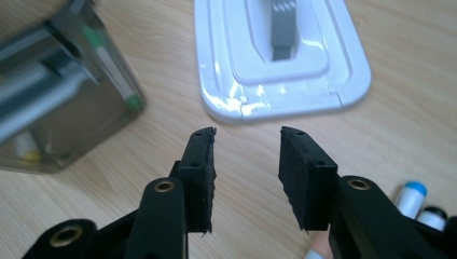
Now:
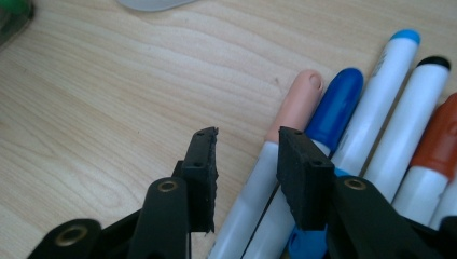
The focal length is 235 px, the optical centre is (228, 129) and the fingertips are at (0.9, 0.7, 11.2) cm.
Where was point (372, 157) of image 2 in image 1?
out of view
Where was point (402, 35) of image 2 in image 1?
[413, 186]
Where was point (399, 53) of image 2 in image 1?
[410, 201]
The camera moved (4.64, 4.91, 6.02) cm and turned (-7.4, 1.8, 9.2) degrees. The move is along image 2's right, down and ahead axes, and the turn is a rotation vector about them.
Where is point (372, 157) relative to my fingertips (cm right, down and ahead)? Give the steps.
Same point in image 1: out of view, so can't triangulate
Estimated depth ≈ 12.4 cm
Right of the camera = (x − centre x) × depth / focal length = (372 − 228) × 12.4 / 235 = 7.6 cm
Down from the camera = (y − centre y) × depth / focal length = (157 − 129) × 12.4 / 235 = 1.5 cm
From the fingertips = (right, down, depth) − fingertips = (7.6, 1.5, 12.4) − (0.9, 0.7, 11.2) = (6.7, 0.8, 1.2) cm
Between the fingers? no
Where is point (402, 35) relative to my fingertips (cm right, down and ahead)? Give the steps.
Same point in image 1: (413, 186)
Lens distortion: small
With the camera's turn undone = (413, 186) rotated by (7.4, -1.8, -9.2) degrees = (403, 126)
Parallax in y = 126 − 35 = 91 px
Pixels from centre = 126 − 129 = -3 px
Depth = (focal length × move down − pixels from centre × move ahead) / parallax = (235 × 4.91 − (-3) × 6.02) / 91 = (1153.85 − (-18.06)) / 91 = 1171.91 / 91 = 12.9 cm
Right of the camera ≈ 9.7 cm
Down from the camera ≈ -5.2 cm
From the fingertips = (right, down, depth) − fingertips = (9.7, -5.2, 12.9) − (0.9, 0.7, 11.2) = (8.8, -5.9, 1.7) cm
Between the fingers? no
